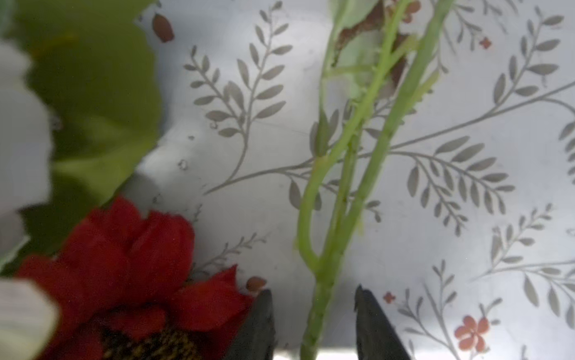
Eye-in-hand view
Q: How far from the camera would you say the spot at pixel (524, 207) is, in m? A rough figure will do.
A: Somewhere near 0.09 m.
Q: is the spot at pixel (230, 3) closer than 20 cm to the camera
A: yes
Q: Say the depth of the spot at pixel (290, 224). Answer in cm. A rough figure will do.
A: Maybe 10 cm.
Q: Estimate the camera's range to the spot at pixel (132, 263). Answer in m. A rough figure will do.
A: Roughly 0.08 m.
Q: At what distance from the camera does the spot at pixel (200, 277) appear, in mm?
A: 107 mm from the camera.
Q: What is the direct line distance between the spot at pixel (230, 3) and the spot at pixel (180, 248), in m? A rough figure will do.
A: roughly 0.08 m
